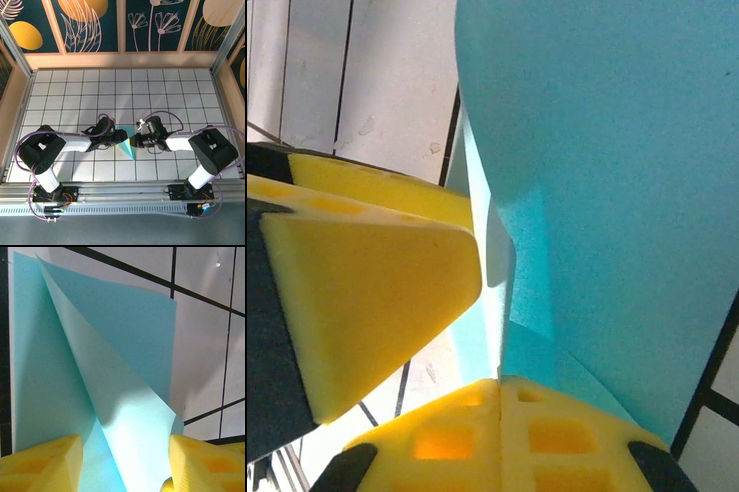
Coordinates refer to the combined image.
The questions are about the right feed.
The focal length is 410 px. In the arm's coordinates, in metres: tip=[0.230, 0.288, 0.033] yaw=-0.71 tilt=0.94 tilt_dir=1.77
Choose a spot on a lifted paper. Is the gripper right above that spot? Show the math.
Lifted paper: pixel (654, 153)
Spot straight below the gripper: (498, 399)
Gap right in the image ≈ 0.030 m
Gap up in the image ≈ 0.054 m
Image right, in the arm's axes = (cos(yaw), sin(yaw)) = (cos(-0.71), sin(-0.71)) = (0.758, -0.652)
Image up, in the arm's axes = (-sin(yaw), cos(yaw)) = (0.652, 0.758)
Move = gap right · image right + gap up · image up = 0.030 · (0.758, -0.652) + 0.054 · (0.652, 0.758) = (0.058, 0.021) m
New position = tip + move = (0.230, 0.288) + (0.058, 0.021) = (0.288, 0.309) m
Length of the move = √(0.058² + 0.021²) = 0.062 m
Lined up (within 0.02 m)? 0.062 ≥ 0.02, so no
